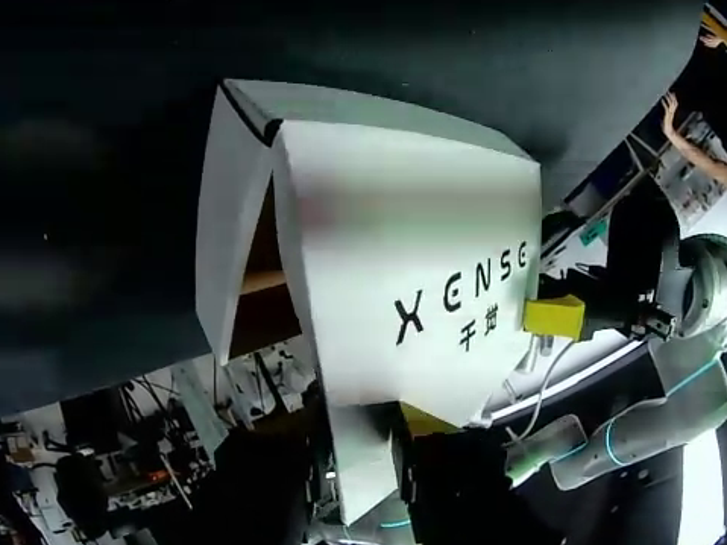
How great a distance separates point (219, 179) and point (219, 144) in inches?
0.47

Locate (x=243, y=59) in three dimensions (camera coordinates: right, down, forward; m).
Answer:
(-0.037, -0.068, 0.080)

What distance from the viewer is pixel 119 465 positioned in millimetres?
2014

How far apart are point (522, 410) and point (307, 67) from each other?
5.973 meters

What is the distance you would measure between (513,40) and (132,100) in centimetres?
17.4

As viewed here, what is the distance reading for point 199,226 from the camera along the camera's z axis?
12.4 cm

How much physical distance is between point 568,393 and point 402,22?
5414mm

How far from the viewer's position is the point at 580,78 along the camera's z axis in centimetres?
18.3

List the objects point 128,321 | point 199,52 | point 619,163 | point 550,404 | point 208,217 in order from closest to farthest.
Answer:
point 199,52, point 208,217, point 128,321, point 619,163, point 550,404

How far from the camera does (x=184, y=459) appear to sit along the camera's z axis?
1.167 m

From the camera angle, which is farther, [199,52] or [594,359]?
[594,359]

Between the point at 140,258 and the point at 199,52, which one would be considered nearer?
the point at 199,52

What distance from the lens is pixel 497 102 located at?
0.170 metres

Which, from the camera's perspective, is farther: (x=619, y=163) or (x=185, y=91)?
(x=619, y=163)

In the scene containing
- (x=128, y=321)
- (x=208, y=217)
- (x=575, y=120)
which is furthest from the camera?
(x=575, y=120)

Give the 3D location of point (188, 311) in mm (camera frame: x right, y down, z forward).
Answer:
(-113, 24, 184)

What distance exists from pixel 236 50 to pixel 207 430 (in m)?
1.045

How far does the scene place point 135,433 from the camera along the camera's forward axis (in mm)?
1076

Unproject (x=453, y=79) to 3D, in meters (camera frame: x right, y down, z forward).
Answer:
(0.045, -0.097, 0.136)

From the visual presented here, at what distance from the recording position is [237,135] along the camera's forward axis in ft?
0.265

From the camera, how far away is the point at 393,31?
0.317 feet

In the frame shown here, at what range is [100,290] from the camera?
11.8cm

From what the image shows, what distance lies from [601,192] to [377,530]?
4.448 meters
